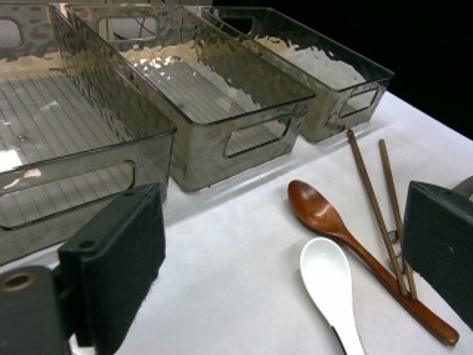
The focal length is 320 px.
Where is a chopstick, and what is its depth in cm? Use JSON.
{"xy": [349, 132], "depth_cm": 44.1}
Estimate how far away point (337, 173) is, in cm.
37.2
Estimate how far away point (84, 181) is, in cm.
27.3
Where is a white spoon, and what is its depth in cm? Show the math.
Location: (324, 268)
Edges: (319, 237), (337, 336)
Size in the image = sqrt((337 - 319)**2 + (336 - 237)**2) = 101 px
True size ~ 7.3 cm
Depth = focal length * true size / size in the image = 320 * 7.3 / 101 = 23.1 cm
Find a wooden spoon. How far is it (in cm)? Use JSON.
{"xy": [317, 212], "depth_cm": 29.0}
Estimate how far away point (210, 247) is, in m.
0.257
